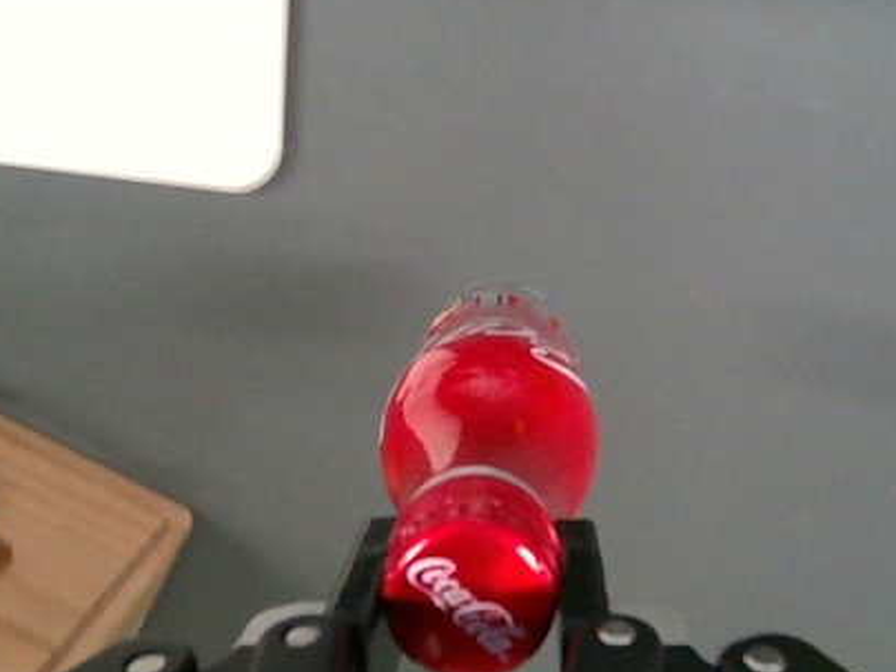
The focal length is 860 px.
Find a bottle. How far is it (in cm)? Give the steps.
Position in the image: (491, 418)
Edge pixels: (387, 483), (588, 483)
Apparent size = 588 - 387 = 201 px
Real size ≈ 4.2 cm
Distance from the camera = focal length · real size / apparent size = 860 · 4.2 / 201 = 18.0 cm
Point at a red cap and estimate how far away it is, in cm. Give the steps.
Position in the image: (475, 548)
Edge pixels: (386, 561), (557, 589)
Apparent size = √((557 - 386)² + (589 - 561)²) = 173 px
Real size ≈ 2.5 cm
Distance from the camera = focal length · real size / apparent size = 860 · 2.5 / 173 = 12.4 cm
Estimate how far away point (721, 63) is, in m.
0.554
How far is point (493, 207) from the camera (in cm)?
58.2
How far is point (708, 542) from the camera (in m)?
0.654
